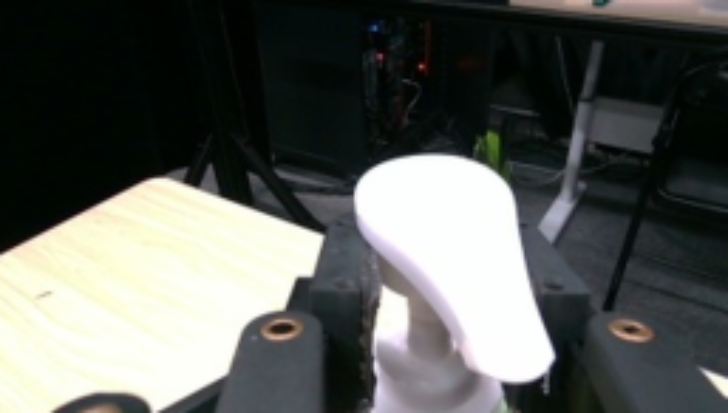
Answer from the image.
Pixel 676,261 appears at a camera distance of 5 ft.
